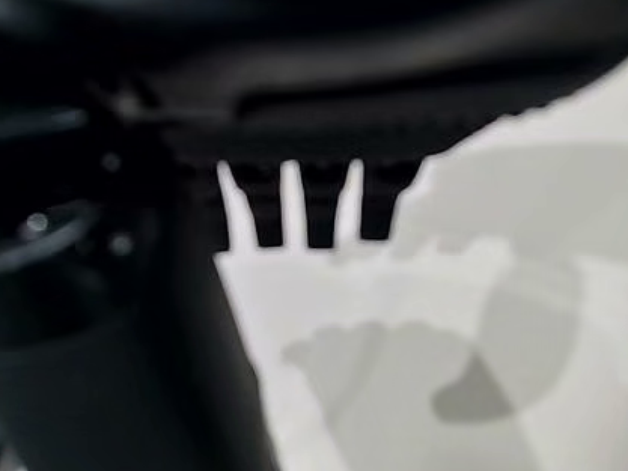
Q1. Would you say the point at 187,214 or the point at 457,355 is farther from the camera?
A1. The point at 457,355.

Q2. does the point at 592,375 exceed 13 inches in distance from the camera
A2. Nope.

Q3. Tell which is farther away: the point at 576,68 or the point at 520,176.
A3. The point at 520,176.

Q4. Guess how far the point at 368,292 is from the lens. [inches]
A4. Roughly 11.8 inches.

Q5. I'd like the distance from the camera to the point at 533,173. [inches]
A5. Roughly 10.2 inches.

